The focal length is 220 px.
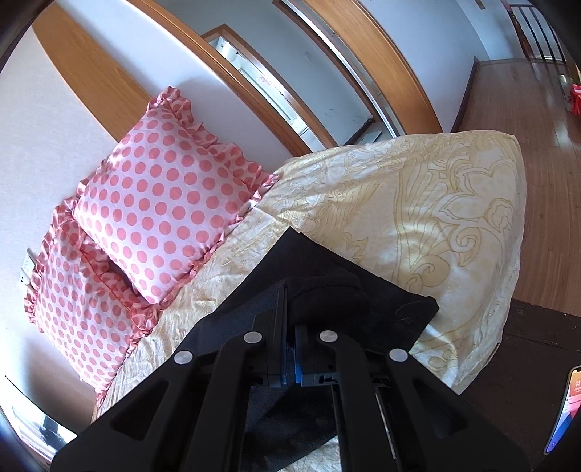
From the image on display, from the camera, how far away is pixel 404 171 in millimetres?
197

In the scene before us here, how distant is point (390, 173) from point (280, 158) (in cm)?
50.1

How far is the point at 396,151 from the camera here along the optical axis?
227mm

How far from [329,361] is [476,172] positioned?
0.18m

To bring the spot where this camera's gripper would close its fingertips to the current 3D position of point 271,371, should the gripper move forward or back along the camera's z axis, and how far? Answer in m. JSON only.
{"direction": "back", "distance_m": 0.068}

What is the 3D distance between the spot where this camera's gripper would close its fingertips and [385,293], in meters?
0.06

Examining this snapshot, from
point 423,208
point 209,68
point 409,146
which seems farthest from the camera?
point 209,68

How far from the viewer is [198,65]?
1.613 feet

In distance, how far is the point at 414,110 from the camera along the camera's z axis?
1.06 m

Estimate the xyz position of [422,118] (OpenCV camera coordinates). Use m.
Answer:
(0.826, -0.736, 1.066)

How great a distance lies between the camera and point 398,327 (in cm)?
10.4

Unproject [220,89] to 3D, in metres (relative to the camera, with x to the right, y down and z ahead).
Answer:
(-0.204, -0.437, 0.541)

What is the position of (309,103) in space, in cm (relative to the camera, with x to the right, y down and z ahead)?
(21.6, -139.1, 203.5)

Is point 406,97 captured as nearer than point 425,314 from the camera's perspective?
No

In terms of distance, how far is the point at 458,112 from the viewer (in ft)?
3.98

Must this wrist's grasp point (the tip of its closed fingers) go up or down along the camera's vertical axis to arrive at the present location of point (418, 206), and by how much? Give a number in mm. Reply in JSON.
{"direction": "up", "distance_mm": 62}

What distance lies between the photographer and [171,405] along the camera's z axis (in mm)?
41

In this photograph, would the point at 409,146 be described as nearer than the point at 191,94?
Yes

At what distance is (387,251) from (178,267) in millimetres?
421

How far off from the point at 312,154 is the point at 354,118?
2.40 meters

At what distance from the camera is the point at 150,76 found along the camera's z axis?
1.444ft

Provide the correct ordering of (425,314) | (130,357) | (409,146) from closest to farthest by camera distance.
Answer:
(425,314) < (409,146) < (130,357)

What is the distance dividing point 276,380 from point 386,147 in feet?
0.91

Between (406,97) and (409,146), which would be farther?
(406,97)

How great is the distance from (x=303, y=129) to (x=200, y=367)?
260.2cm

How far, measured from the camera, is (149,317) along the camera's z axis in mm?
440

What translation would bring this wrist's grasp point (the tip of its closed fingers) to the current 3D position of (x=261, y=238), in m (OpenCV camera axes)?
(-0.039, -0.035, 0.185)
